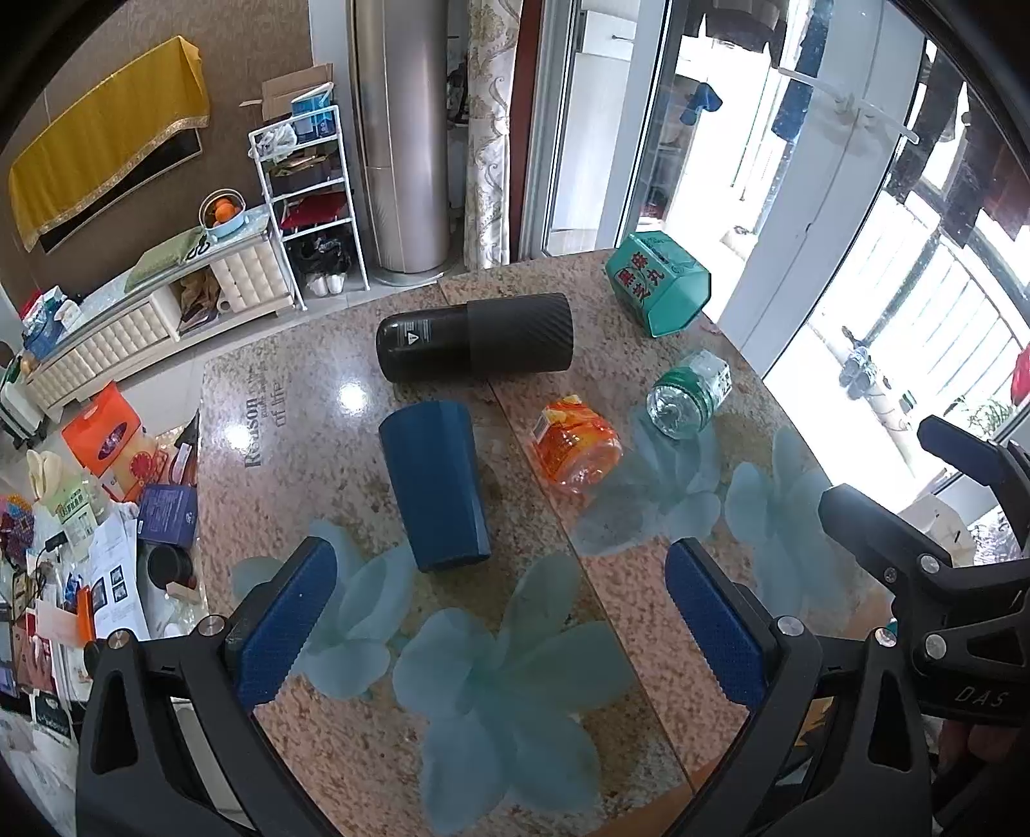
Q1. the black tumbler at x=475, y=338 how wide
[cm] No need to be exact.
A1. 7 centimetres or so.

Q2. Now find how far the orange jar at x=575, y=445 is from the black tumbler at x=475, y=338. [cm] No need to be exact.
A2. My estimate is 13 centimetres.

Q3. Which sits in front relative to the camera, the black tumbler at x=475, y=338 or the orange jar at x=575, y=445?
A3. The orange jar is closest.

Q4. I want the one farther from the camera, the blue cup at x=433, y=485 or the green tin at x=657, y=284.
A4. The farther one is the green tin.

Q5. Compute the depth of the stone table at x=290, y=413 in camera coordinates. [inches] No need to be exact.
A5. Roughly 14 inches.

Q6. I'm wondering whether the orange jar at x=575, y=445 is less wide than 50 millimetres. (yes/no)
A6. No.

